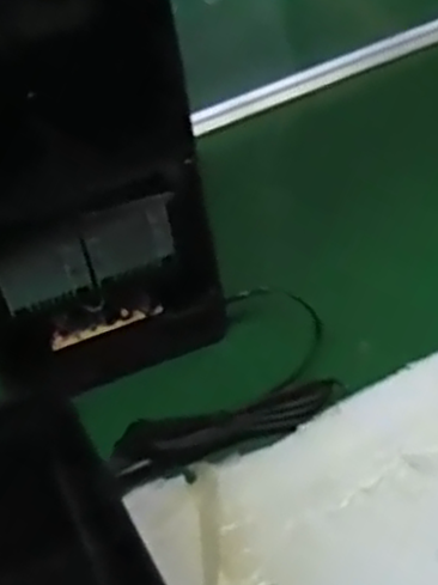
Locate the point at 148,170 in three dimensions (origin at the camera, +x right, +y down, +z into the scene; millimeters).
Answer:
(-53, -93, 658)

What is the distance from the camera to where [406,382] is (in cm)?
66.7

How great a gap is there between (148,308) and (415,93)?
53.7 centimetres

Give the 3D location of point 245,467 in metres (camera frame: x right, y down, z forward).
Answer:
(0.019, 0.127, 0.640)

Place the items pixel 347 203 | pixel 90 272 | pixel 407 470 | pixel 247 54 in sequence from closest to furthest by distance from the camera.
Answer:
1. pixel 407 470
2. pixel 90 272
3. pixel 347 203
4. pixel 247 54

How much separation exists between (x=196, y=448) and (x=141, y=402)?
0.337ft

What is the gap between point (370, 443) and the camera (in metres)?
0.64

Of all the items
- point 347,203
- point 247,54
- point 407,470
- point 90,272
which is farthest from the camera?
point 247,54

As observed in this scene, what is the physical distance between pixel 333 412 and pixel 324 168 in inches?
22.55

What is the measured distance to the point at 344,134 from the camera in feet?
3.82

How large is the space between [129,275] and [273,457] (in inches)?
7.66

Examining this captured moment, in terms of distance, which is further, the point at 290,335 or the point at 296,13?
the point at 296,13

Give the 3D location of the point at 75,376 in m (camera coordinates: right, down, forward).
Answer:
(-0.124, 0.072, 0.756)

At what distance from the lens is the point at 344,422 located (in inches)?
25.73

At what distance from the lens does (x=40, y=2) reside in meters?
0.56

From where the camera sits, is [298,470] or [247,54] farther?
[247,54]

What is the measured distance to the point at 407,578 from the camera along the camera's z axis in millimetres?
577

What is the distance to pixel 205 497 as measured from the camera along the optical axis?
0.62 m

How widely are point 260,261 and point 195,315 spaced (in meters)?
0.46

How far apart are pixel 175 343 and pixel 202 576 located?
0.778 feet

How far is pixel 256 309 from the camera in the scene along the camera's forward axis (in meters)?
0.76

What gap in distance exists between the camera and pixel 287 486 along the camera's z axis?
0.63 metres

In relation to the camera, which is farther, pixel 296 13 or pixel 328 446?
pixel 296 13
